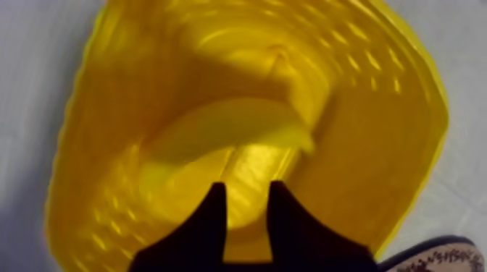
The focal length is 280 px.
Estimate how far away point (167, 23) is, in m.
0.18
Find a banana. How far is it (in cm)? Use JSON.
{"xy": [224, 134], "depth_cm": 21.6}
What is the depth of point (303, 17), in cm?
18.1
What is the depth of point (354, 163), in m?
0.19
